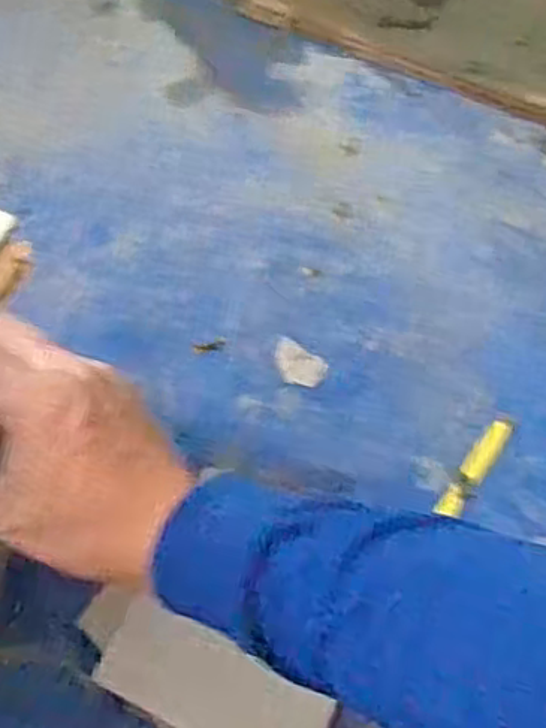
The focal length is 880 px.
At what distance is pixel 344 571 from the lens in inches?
26.27

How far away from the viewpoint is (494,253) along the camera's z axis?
2.588 feet

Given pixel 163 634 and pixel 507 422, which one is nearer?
pixel 163 634

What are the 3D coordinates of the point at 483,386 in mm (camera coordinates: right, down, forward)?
(170, 15, 749)

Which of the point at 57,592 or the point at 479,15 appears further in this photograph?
the point at 479,15

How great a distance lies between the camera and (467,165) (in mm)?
820

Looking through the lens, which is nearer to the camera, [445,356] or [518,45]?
[445,356]

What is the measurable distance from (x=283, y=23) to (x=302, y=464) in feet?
1.587

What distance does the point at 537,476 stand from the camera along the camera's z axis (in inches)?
28.38

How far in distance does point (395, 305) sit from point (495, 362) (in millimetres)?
93

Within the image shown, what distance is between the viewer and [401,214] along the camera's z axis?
0.803 metres

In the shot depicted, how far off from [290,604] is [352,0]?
613mm

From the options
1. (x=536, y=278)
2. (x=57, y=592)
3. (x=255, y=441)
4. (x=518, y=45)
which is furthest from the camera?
(x=518, y=45)

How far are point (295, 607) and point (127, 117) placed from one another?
0.490 meters

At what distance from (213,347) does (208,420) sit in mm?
67

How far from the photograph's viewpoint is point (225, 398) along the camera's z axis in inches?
28.35

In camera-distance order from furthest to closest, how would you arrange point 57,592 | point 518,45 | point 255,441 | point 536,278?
1. point 518,45
2. point 536,278
3. point 255,441
4. point 57,592

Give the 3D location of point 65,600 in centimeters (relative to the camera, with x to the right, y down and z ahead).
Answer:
(-14.5, 16.1, 62.8)

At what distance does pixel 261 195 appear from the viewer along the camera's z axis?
0.825m

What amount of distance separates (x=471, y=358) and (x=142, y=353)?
272 mm

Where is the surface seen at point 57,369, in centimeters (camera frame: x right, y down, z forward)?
(-9.0, 0.2, 36.6)

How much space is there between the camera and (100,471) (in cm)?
35.9

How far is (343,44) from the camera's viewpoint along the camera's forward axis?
890mm
